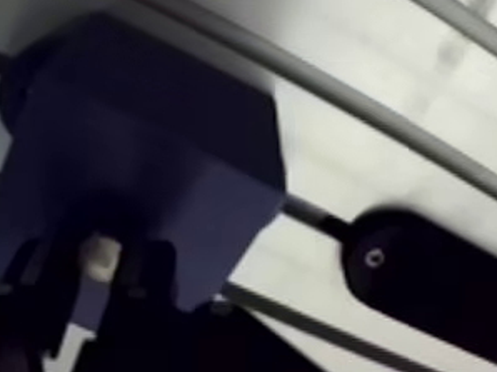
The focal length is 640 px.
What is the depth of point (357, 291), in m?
0.27
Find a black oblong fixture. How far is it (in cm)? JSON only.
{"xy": [426, 277], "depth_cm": 25.9}
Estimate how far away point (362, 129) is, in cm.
24.2
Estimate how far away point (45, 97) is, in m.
0.17
